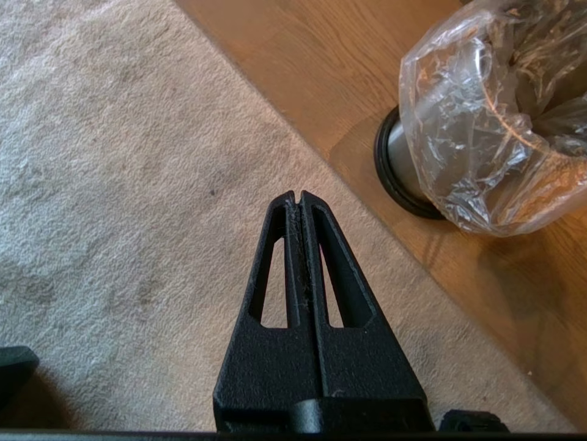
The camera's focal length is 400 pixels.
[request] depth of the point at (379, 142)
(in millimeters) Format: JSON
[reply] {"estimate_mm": 738}
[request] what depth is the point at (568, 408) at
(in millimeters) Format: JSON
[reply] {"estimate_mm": 709}
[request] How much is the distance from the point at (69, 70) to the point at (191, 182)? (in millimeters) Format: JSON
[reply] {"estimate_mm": 313}
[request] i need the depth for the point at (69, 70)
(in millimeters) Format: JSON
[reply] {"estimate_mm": 704}
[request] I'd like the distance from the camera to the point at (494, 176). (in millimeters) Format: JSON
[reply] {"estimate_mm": 448}
